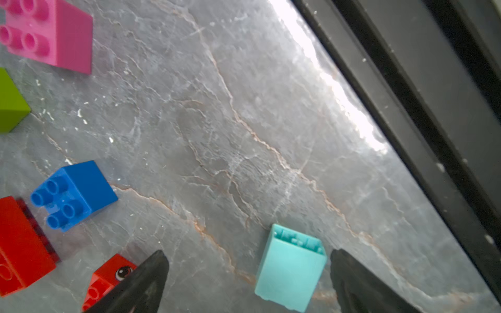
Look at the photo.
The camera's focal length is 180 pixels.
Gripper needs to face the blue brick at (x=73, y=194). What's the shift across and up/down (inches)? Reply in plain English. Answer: To line the gripper up with the blue brick at (x=73, y=194), it should move 4.3 inches to the left and 0.8 inches up.
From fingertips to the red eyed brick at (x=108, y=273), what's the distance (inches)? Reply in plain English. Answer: From the fingertips, the distance to the red eyed brick at (x=108, y=273) comes to 4.2 inches.
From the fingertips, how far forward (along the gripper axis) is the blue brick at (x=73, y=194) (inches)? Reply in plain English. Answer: The axial distance from the jaws to the blue brick at (x=73, y=194) is 1.0 inches.
